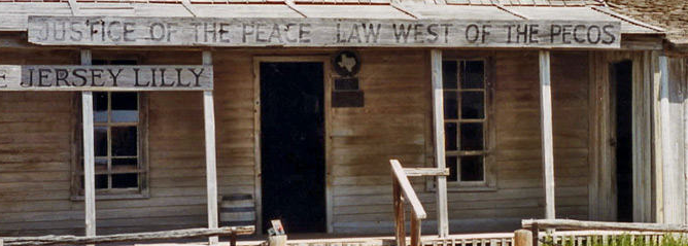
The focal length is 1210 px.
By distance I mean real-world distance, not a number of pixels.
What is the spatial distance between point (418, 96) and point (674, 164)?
3.01 m

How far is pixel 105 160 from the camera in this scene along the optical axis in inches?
523

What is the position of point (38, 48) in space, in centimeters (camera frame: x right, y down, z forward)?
(-289, -70, 1179)

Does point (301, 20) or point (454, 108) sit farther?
point (454, 108)

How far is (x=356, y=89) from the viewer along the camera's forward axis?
1366 centimetres

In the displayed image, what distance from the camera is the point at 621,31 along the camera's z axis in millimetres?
12035

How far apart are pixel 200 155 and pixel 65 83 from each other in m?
2.45

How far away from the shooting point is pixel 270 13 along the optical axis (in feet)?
40.9

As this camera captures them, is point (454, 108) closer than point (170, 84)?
No

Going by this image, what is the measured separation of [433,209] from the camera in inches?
545

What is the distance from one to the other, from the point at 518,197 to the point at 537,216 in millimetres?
342

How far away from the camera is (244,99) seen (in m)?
13.4

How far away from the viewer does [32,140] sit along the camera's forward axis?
13.1m

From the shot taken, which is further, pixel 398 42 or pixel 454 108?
pixel 454 108

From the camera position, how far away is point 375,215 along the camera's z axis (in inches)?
540

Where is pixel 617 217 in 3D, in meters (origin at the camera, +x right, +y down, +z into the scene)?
(3.08, 1.07, 13.52)

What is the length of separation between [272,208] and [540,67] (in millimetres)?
3595

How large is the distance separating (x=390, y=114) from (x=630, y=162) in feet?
8.96

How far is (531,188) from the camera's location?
13978mm

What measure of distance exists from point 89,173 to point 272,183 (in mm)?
2802

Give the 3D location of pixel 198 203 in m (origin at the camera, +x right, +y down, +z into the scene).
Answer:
(-1.59, 0.88, 13.41)
